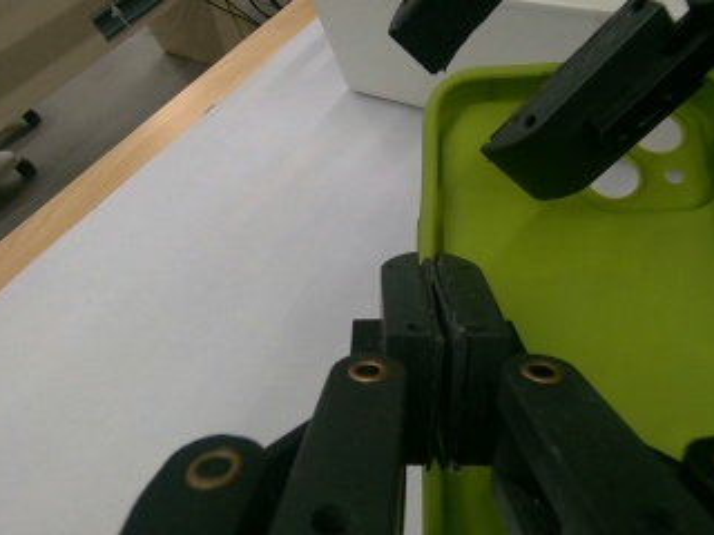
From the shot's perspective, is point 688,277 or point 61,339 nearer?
point 688,277

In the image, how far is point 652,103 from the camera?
78mm

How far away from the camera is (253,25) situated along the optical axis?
154.7 centimetres

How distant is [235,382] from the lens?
10.50 inches

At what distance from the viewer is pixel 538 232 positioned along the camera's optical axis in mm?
101

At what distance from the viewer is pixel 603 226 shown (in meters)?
0.10

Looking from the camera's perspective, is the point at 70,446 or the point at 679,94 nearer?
the point at 679,94

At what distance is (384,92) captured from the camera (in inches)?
14.29

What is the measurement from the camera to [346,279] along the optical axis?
0.942ft

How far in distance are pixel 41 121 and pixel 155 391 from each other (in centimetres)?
201.0

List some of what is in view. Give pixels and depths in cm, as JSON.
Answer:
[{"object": "phone case", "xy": [619, 324], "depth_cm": 9.4}]

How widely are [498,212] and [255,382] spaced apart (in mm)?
195

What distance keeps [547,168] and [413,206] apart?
0.22m

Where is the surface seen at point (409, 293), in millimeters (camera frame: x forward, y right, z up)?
(86, 9, -5)

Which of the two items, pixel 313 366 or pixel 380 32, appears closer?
pixel 313 366

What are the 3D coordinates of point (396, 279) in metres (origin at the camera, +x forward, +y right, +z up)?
(0.091, 0.007, -0.002)

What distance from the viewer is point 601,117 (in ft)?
0.26
